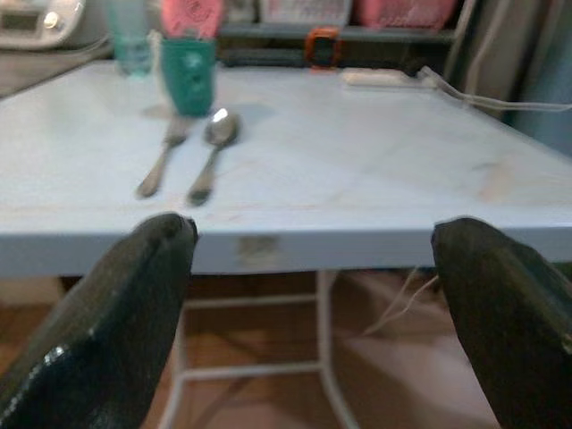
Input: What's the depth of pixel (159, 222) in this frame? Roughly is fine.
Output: 83 mm.
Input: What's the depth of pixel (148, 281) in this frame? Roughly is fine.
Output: 70 mm.
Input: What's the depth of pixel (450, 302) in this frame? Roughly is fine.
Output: 91 mm.
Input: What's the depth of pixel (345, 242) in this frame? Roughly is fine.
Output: 291 mm.
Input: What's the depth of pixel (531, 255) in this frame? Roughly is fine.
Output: 71 mm.
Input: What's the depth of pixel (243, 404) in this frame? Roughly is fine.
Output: 857 mm.
